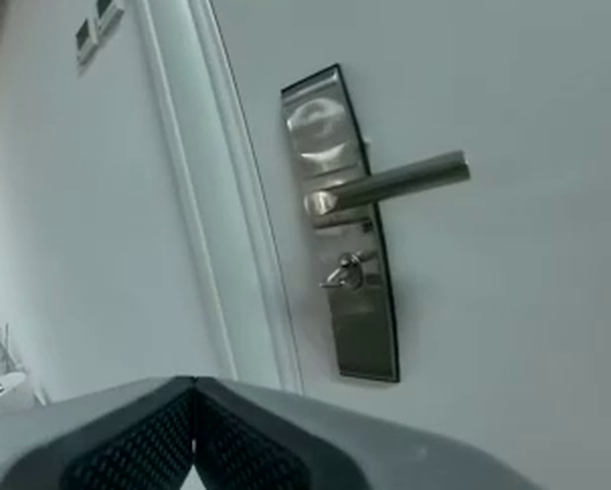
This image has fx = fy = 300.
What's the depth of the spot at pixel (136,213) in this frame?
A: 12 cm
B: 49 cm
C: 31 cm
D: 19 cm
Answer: B
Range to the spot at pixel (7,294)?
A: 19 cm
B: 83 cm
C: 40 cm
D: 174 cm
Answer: D
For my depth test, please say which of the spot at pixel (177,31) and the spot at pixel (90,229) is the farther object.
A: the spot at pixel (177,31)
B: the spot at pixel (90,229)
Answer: B
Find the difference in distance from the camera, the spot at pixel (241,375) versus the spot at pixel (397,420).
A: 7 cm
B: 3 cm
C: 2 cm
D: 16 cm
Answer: A
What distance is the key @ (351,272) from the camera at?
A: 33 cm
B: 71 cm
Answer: A
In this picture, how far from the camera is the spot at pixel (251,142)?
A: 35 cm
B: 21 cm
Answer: A
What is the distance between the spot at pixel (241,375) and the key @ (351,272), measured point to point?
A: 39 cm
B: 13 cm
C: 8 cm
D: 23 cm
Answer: D
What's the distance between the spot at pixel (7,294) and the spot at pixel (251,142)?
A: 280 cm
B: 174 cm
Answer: A
